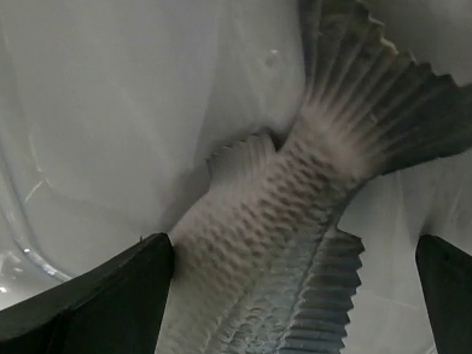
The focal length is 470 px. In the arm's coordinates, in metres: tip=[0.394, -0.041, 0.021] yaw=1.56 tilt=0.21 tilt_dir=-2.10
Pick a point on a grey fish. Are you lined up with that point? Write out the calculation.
Grey fish: at (267, 280)
Spot straight below the gripper: (298, 244)
Offset right in the picture: about -0.005 m
Offset up in the picture: about 0.007 m (as if seen from straight overhead; perspective puts the point's pixel below the landing spot)
Picture right, in the arm's axes = (cos(yaw), sin(yaw)) = (cos(1.56), sin(1.56)) = (0.011, 1.000)
Picture up, in the arm's axes = (-sin(yaw), cos(yaw)) = (-1.000, 0.011)
Move = offset right * picture right + offset up * picture up = -0.005 * (0.011, 1.000) + 0.007 * (-1.000, 0.011) = (-0.007, -0.005) m
Goal = tip + move = (0.394, -0.041) + (-0.007, -0.005) = (0.387, -0.046) m
Distance to move = sqrt((-0.007)^2 + (-0.005)^2) = 0.009 m
Lined up (within 0.02 m)? 0.009 < 0.02, so yes
